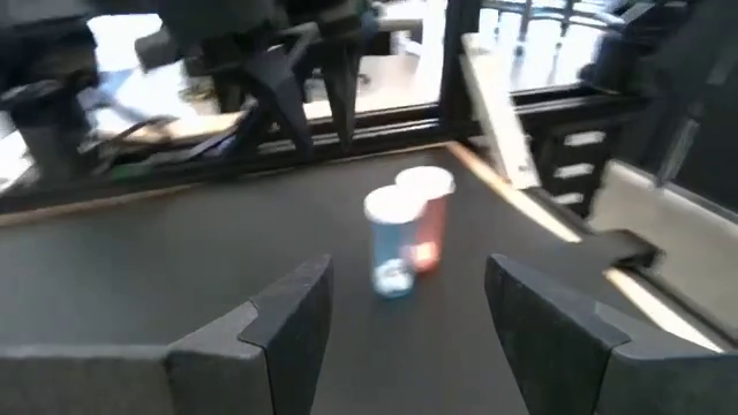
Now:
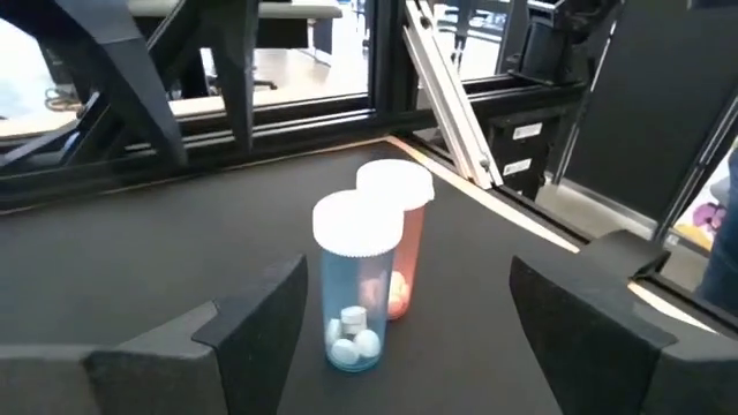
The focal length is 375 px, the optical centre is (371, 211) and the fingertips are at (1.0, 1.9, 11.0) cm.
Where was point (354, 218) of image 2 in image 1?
[392, 203]
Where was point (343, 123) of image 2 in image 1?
[416, 130]
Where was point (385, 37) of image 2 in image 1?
[447, 62]
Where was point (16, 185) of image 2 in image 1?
[191, 169]
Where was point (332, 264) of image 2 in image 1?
[381, 231]
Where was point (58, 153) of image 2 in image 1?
[219, 148]
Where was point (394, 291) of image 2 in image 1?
[422, 254]
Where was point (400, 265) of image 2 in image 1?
[427, 238]
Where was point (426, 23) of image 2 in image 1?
[478, 51]
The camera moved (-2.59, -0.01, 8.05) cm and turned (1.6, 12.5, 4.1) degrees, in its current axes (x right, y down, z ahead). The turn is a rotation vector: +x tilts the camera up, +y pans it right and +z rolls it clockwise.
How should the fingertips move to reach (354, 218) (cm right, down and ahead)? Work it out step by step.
Same point in image 1: (392, 203)
Lens distortion: small
Without the rotation = (392, 203) rotated by (-1.6, -12.5, -4.1) degrees = (309, 215)
Disparity in x = 309 - 354 = -45 px
Pixels from centre = 309 - 371 = -62 px
Depth = (focal length · move right - pixels from centre · move ahead) / disparity = (375 · (-2.59) - (-62) · 8.05) / (-45) = (-971.25 - (-499.1)) / (-45) = -472.15 / (-45) = 10.5 cm
Right of the camera = (x - centre x) · depth / focal length = (354 - 371) · 10.5 / 375 = -0.5 cm
Down from the camera = (y - centre y) · depth / focal length = (218 - 211) · 10.5 / 375 = 0.2 cm
From the fingertips = (right, down, depth) - fingertips = (-0.5, 0.2, 10.5) - (1.0, 1.9, 11.0) = (-1.5, -1.7, -0.5) cm
Between the fingers? maybe
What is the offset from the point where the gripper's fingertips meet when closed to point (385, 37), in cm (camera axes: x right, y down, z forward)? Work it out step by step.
Same point in image 1: (447, 62)
Lens distortion: small
Without the rotation = (447, 62) rotated by (-1.6, -12.5, -4.1) degrees = (354, 74)
Disparity in y = 74 - 37 = 37 px
Pixels from centre = 74 - 211 = -137 px
Depth = (focal length · move down - pixels from centre · move ahead) / disparity = (375 · (-0.01) - (-137) · 8.05) / 37 = (-3.75 - (-1102.85)) / 37 = 1099.1 / 37 = 29.7 cm
Right of the camera = (x - centre x) · depth / focal length = (385 - 371) · 29.7 / 375 = 1.1 cm
Down from the camera = (y - centre y) · depth / focal length = (37 - 211) · 29.7 / 375 = -13.8 cm
From the fingertips = (right, down, depth) - fingertips = (1.1, -13.8, 29.7) - (1.0, 1.9, 11.0) = (0.1, -15.7, 18.7) cm
Between the fingers? no
